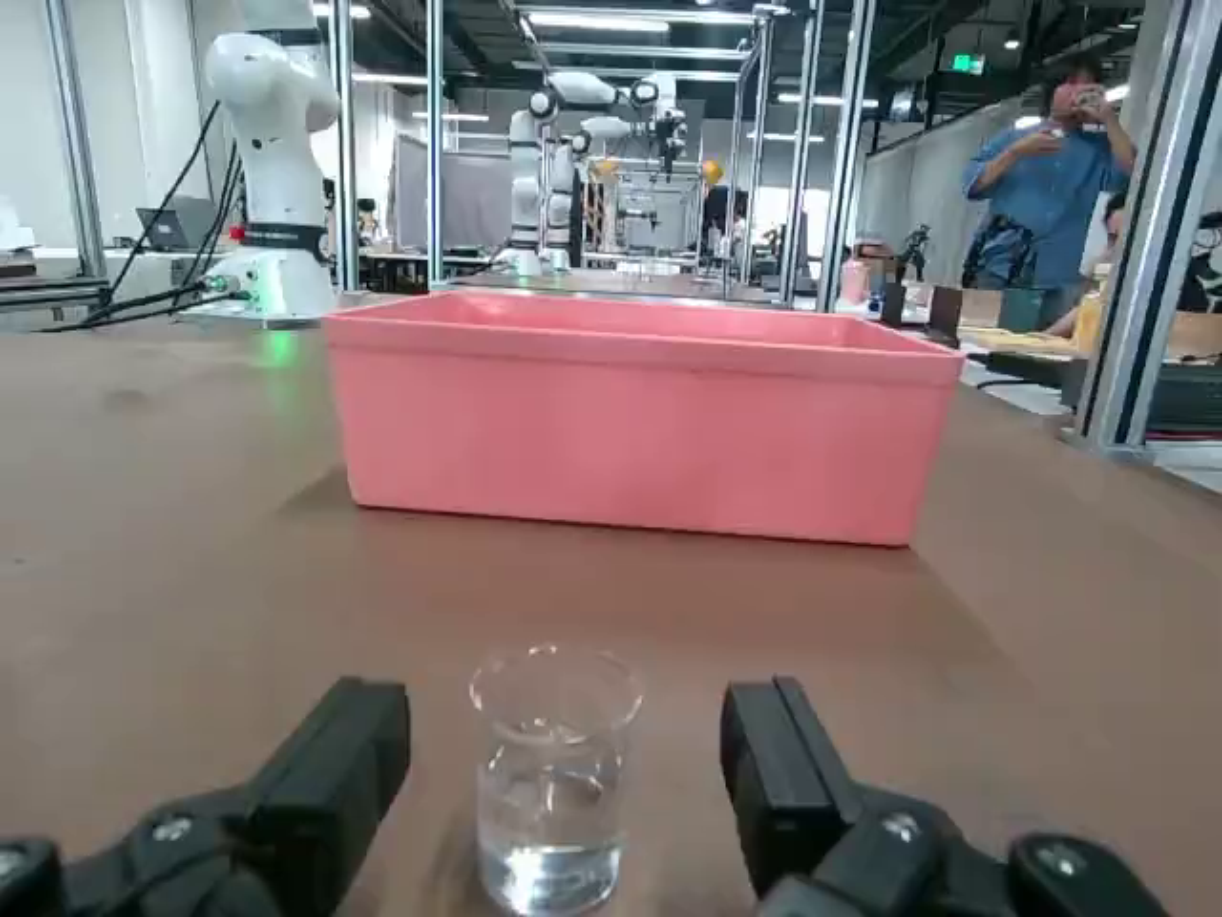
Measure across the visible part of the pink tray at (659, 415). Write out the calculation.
Real size: about 30.1 cm
Edges: (335, 391), (939, 436)
Apparent size = sqrt((939 - 335)^2 + (436 - 391)^2) = 606 px
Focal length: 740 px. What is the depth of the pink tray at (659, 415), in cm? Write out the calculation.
Depth = focal length * real size / apparent size = 740 * 30.1 / 606 = 36.8 cm
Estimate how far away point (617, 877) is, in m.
0.171
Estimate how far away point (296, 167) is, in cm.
106.9
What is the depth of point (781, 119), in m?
4.785
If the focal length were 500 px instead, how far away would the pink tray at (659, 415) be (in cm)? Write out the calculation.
Depth = focal length * real size / apparent size = 500 * 30.1 / 606 = 24.8 cm
